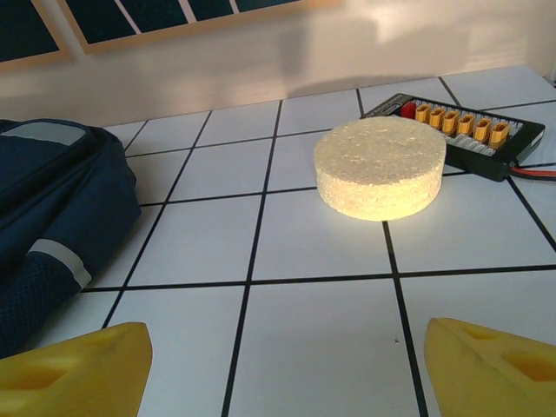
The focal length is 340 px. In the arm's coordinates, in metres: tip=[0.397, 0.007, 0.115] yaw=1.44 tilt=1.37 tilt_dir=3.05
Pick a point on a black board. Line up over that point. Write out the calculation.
Black board: pixel (460, 130)
Where the gripper would land: below the image
Offset right in the image: about 0.145 m
Offset up in the image: about 0.223 m
Image right, in the arm's axes = (cos(yaw), sin(yaw)) = (cos(1.44), sin(1.44)) = (0.130, 0.991)
Image up, in the arm's axes = (-sin(yaw), cos(yaw)) = (-0.991, 0.130)
Move = offset right * image right + offset up * image up = 0.145 * (0.130, 0.991) + 0.223 * (-0.991, 0.130) = (-0.202, 0.173) m
New position = tip + move = (0.397, 0.007) + (-0.202, 0.173) = (0.195, 0.180) m
Distance to move = sqrt((-0.202)^2 + 0.173^2) = 0.266 m
Lined up to begin with (within 0.02 m)? 0.266 >= 0.02, so no
